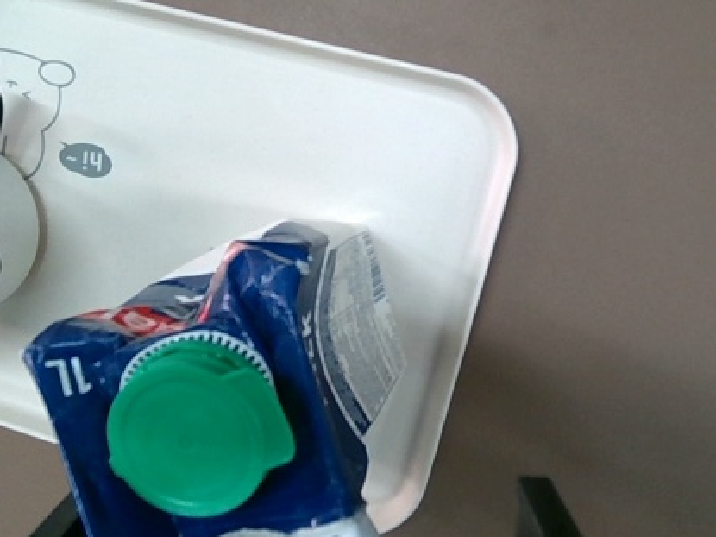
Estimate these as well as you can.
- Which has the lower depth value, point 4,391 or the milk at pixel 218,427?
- the milk at pixel 218,427
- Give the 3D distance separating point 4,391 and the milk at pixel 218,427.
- 30.5cm
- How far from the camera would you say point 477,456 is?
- 32.1cm
